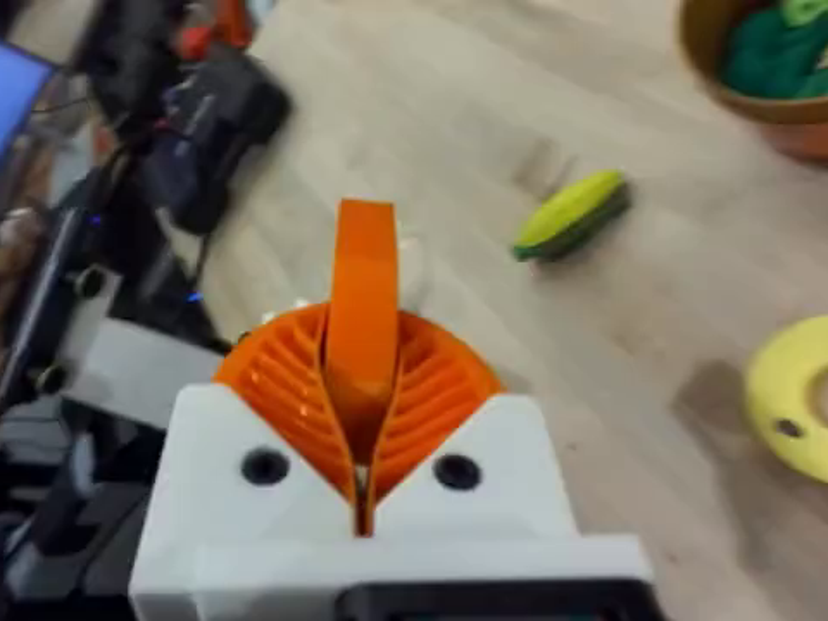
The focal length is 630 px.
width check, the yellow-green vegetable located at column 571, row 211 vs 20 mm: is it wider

yes

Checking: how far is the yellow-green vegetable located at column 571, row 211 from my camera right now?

45.9 cm

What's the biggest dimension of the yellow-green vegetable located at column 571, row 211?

9.6 cm

